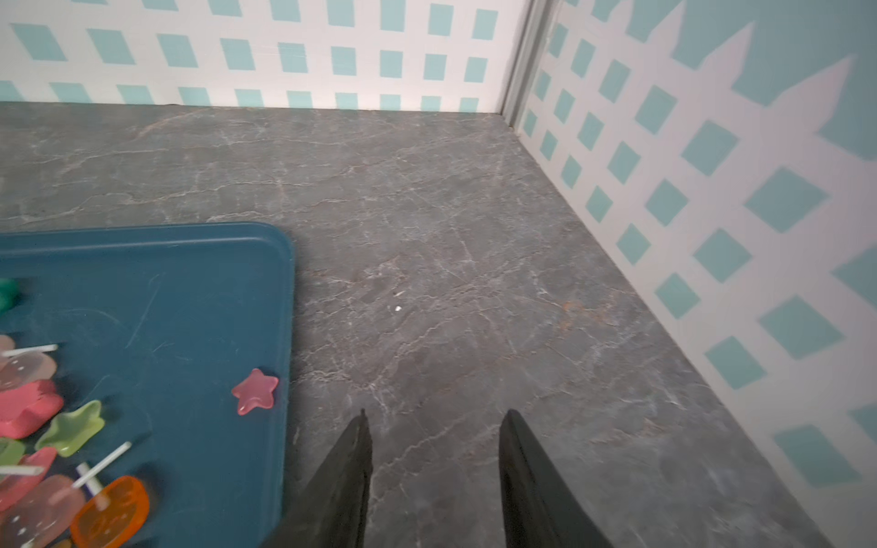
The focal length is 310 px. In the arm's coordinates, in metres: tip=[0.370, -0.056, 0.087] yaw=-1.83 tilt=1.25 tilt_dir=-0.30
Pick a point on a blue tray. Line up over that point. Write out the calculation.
Blue tray: pixel (162, 307)
Spot straight below the gripper: (414, 495)
Error right in the picture ~ -0.161 m
Error up in the picture ~ 0.084 m
Picture right, in the arm's axes = (cos(yaw), sin(yaw)) = (cos(-1.83), sin(-1.83)) = (-0.256, -0.967)
Picture up, in the arm's axes = (-sin(yaw), cos(yaw)) = (0.967, -0.256)
Move = error right * picture right + error up * picture up = -0.161 * (-0.256, -0.967) + 0.084 * (0.967, -0.256) = (0.122, 0.134) m
Target = tip + move = (0.370, -0.056) + (0.122, 0.134) = (0.492, 0.078) m
Distance to move = sqrt(0.122**2 + 0.134**2) = 0.181 m
Lined up before the move (within 0.02 m)? 0.181 >= 0.02, so no
